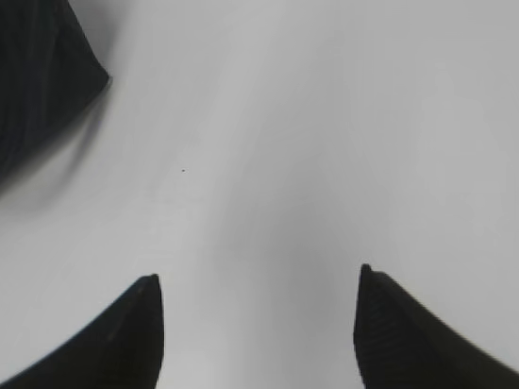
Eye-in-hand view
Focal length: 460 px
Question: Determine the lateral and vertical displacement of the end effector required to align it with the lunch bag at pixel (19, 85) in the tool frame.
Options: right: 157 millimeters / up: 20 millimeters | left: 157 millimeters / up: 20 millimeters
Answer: left: 157 millimeters / up: 20 millimeters

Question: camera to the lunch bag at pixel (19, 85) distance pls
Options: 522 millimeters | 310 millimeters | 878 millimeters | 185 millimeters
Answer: 310 millimeters

